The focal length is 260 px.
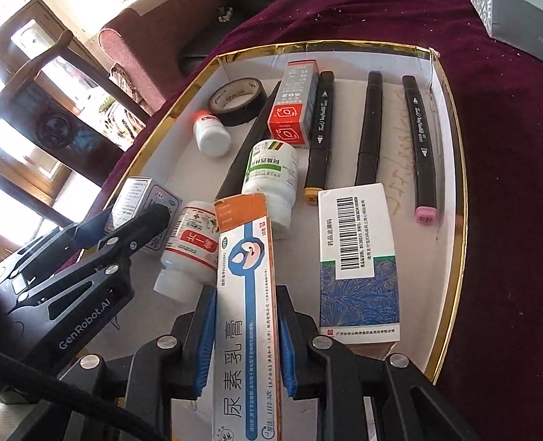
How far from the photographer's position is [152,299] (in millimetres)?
168

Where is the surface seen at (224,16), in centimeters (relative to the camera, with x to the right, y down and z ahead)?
(-23.3, -119.0, 113.3)

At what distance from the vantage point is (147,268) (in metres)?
0.182

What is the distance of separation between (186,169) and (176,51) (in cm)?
124.3

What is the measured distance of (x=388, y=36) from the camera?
0.792 feet

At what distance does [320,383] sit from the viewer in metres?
0.066

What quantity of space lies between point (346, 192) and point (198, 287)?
0.095 metres

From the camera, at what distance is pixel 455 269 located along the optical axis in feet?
0.292

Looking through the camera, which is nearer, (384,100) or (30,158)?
(384,100)

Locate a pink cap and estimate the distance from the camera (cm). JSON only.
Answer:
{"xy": [425, 216], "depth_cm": 13.0}

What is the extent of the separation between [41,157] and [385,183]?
3073 millimetres

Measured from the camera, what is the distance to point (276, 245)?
15.9 centimetres

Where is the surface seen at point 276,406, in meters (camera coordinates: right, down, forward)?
(0.004, 0.066, 0.075)

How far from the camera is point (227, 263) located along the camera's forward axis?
0.120 meters

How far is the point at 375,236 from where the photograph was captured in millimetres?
108

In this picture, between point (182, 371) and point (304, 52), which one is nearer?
point (182, 371)

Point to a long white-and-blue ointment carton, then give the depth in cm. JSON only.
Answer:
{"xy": [247, 327], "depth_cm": 9.7}

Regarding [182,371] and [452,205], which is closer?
[182,371]

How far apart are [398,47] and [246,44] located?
0.782 ft
